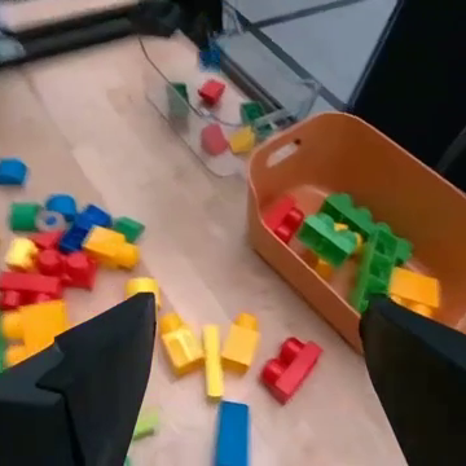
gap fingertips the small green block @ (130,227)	41.3 centimetres
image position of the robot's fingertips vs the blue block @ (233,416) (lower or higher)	higher
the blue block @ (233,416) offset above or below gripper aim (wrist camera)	down by 24.6 centimetres
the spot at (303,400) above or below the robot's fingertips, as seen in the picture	below
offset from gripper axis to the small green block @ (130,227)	left by 12.2 centimetres and down by 11.2 centimetres
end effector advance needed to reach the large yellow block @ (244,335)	27.4 centimetres
